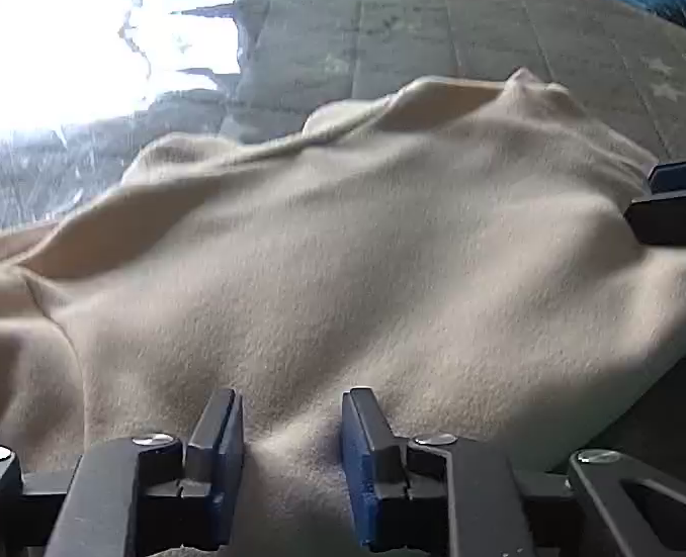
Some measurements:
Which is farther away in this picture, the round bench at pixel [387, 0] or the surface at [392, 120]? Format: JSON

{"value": "round bench at pixel [387, 0]"}

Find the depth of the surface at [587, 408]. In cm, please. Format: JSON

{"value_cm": 18}

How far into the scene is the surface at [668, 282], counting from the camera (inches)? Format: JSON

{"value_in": 9}

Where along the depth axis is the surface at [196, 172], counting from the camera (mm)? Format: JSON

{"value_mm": 249}

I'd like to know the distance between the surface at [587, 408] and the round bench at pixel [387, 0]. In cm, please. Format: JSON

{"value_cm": 35}

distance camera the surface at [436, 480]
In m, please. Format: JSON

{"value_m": 0.11}

